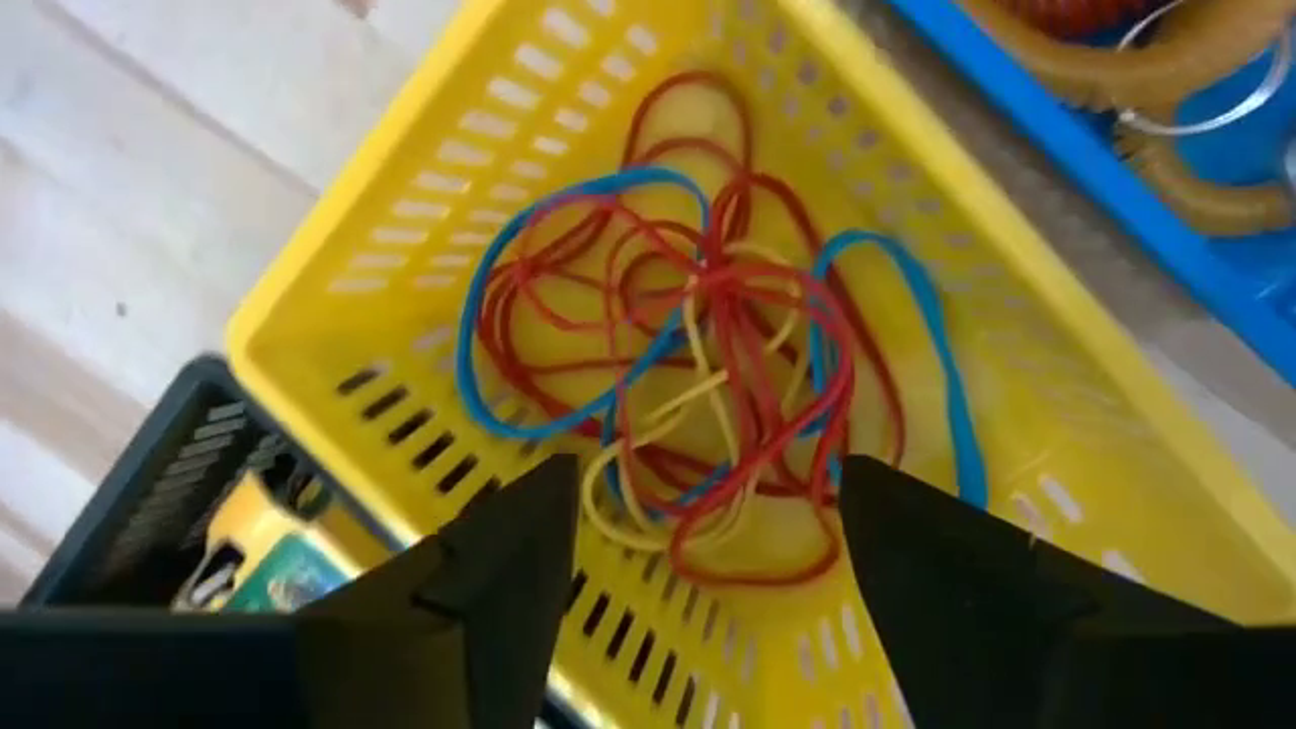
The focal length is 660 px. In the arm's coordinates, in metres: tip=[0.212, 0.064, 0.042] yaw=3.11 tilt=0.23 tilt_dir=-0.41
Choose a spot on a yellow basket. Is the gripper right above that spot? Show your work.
Yellow basket: pixel (353, 296)
Going straight down, the gripper lands at: (734, 403)
Offset right in the picture ≈ -0.075 m
Offset up in the picture ≈ 0.026 m
Picture right, in the arm's axes = (cos(yaw), sin(yaw)) = (cos(3.11), sin(3.11)) = (-1.000, 0.032)
Picture up, in the arm's axes = (-sin(yaw), cos(yaw)) = (-0.032, -1.000)
Move = offset right * picture right + offset up * picture up = -0.075 * (-1.000, 0.032) + 0.026 * (-0.032, -1.000) = (0.074, -0.028) m
Goal = tip + move = (0.212, 0.064) + (0.074, -0.028) = (0.286, 0.036) m
Length of the move = sqrt(0.074^2 + (-0.028)^2) = 0.079 m
Lined up (within 0.02 m)? 0.079 >= 0.02, so no
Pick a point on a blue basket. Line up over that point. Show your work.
Blue basket: pixel (1230, 286)
Going straight down, the gripper lands at: (734, 403)
Offset right in the picture ≈ 0.067 m
Offset up in the picture ≈ 0.035 m
Picture right, in the arm's axes = (cos(yaw), sin(yaw)) = (cos(3.11), sin(3.11)) = (-1.000, 0.032)
Picture up, in the arm's axes = (-sin(yaw), cos(yaw)) = (-0.032, -1.000)
Move = offset right * picture right + offset up * picture up = 0.067 * (-1.000, 0.032) + 0.035 * (-0.032, -1.000) = (-0.068, -0.033) m
Goal = tip + move = (0.212, 0.064) + (-0.068, -0.033) = (0.144, 0.031) m
Length of the move = sqrt((-0.068)^2 + (-0.033)^2) = 0.076 m
Lined up before moving (within 0.02 m)? 0.076 >= 0.02, so no
